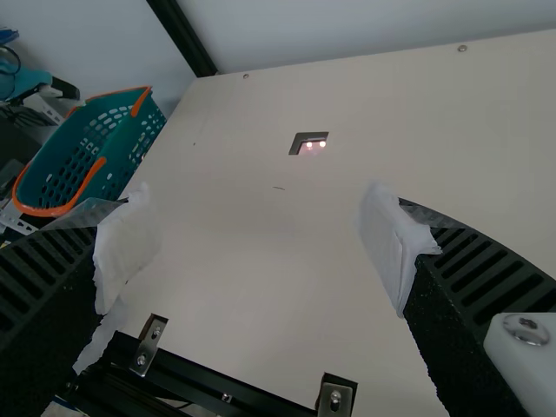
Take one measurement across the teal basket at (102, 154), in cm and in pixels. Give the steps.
Real size ≈ 37.4 cm
Edge pixels: (44, 216), (148, 87)
Size in the image = sqrt((148 - 44)^2 + (216 - 87)^2) = 166 px
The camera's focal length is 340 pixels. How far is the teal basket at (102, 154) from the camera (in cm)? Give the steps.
Distance from the camera = focal length * real size / size in the image = 340 * 37.4 / 166 = 76.6 cm
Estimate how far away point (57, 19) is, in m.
0.863
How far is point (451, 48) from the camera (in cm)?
57.3
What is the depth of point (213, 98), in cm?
76.8
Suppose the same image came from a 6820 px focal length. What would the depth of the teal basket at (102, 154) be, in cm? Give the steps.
Distance from the camera = focal length * real size / size in the image = 6820 * 37.4 / 166 = 1536.6 cm
